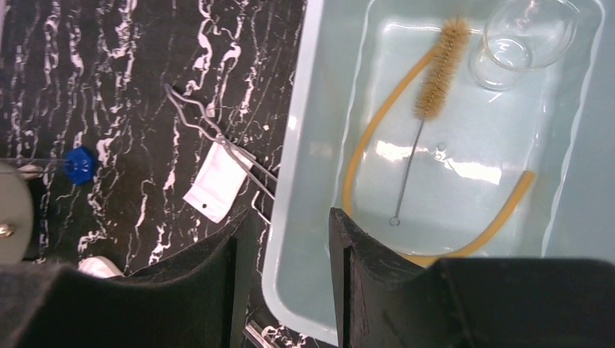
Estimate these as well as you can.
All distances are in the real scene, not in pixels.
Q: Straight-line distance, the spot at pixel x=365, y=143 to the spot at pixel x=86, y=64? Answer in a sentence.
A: The spot at pixel x=86, y=64 lies at a distance from the spot at pixel x=365, y=143 of about 42.3 cm.
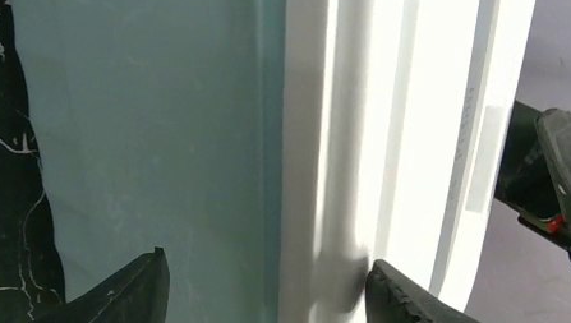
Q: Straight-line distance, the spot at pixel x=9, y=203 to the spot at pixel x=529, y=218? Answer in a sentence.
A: The spot at pixel x=529, y=218 lies at a distance from the spot at pixel x=9, y=203 of about 30.5 cm.
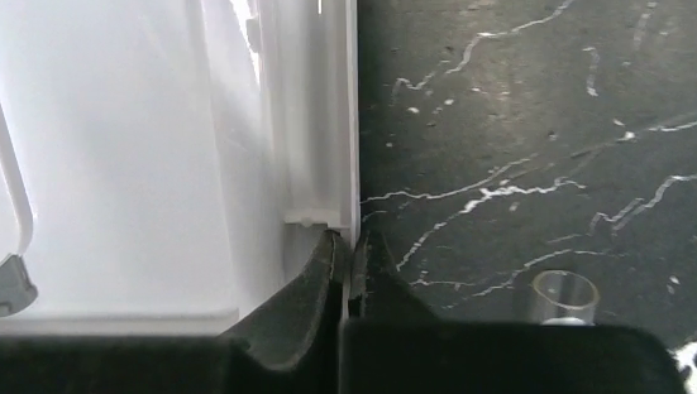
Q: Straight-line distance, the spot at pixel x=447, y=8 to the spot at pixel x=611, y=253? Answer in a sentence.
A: The spot at pixel x=611, y=253 lies at a distance from the spot at pixel x=447, y=8 of about 8.9 cm.
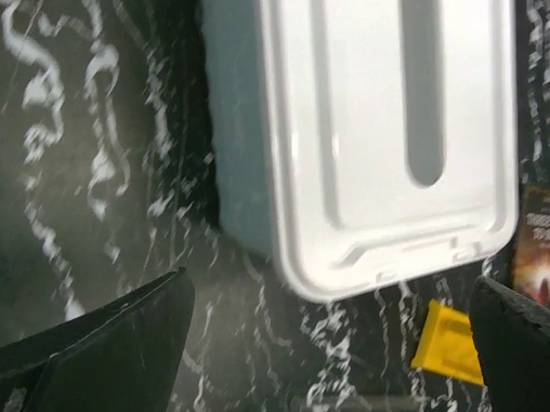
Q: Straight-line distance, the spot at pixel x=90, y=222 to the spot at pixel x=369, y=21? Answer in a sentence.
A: The spot at pixel x=369, y=21 lies at a distance from the spot at pixel x=90, y=222 of about 23.3 cm.
